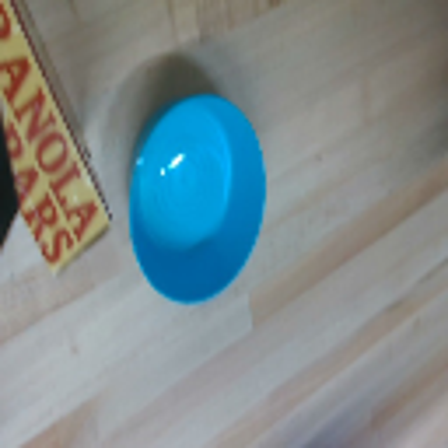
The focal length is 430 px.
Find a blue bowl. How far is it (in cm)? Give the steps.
Position in the image: (197, 190)
Edges: (131, 199), (264, 199)
Size in the image = 264 - 131 = 133 px
Physical size ≈ 11.2 cm
Depth = focal length × physical size / size in the image = 430 × 11.2 / 133 = 36.2 cm
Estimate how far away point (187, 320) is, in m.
0.42
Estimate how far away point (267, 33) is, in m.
0.37
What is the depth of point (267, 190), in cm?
41.6
